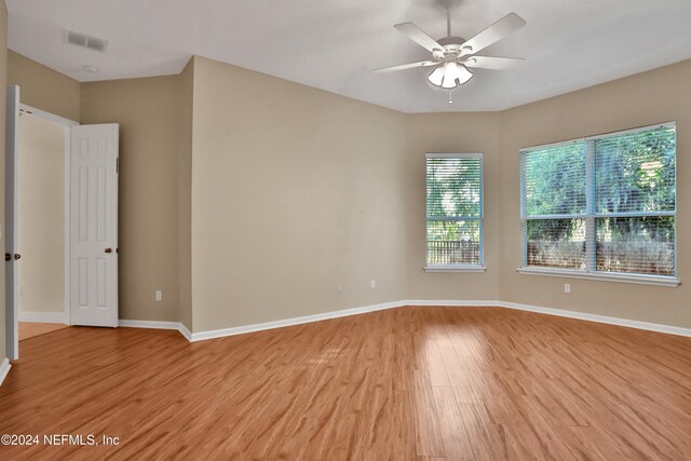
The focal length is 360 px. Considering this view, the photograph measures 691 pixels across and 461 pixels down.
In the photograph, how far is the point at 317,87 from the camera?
184 inches

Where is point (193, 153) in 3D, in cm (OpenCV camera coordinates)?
(-162, -82, 381)

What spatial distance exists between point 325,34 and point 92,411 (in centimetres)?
350

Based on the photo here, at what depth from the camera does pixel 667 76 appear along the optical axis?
409cm

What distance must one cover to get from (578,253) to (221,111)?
4.88 meters

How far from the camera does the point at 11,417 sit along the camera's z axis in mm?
2207

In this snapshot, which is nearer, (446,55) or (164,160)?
(446,55)

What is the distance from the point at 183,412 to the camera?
226 centimetres

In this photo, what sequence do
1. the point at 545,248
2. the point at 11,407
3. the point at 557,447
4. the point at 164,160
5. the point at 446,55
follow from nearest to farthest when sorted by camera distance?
the point at 557,447 → the point at 11,407 → the point at 446,55 → the point at 164,160 → the point at 545,248

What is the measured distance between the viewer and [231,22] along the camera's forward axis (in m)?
3.16

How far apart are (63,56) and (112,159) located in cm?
112

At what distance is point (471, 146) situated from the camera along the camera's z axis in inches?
219

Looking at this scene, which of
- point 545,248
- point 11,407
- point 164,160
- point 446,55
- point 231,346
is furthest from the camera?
point 545,248

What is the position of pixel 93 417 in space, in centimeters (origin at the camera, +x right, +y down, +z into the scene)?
(-157, 116, 221)

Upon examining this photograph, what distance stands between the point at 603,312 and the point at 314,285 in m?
3.71

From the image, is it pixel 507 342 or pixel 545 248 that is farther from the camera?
pixel 545 248

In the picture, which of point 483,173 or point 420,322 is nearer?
point 420,322

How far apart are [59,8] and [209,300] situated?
2.91 meters

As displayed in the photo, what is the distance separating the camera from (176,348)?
354 centimetres

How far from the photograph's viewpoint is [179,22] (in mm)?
3164

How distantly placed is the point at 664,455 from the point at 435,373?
1.41m

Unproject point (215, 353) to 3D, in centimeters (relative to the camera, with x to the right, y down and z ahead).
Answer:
(-123, 117, 338)

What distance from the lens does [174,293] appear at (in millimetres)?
4246
